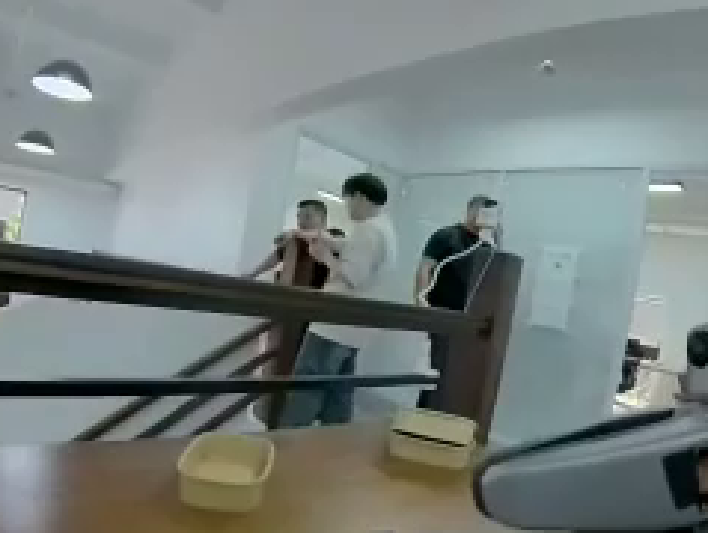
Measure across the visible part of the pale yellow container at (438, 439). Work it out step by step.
Actual size ≈ 16.0 cm
Opposite edges: (392, 433), (474, 444)
Apparent size = sqrt((474 - 392)^2 + (444 - 433)^2) = 83 px
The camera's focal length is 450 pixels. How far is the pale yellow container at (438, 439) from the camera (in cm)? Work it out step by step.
Depth = focal length * actual size / apparent size = 450 * 16.0 / 83 = 86.7 cm
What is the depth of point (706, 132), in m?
2.721
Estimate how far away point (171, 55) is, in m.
4.110
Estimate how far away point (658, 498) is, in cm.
13.0
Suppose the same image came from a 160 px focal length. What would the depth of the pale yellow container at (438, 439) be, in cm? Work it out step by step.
Depth = focal length * actual size / apparent size = 160 * 16.0 / 83 = 30.8 cm
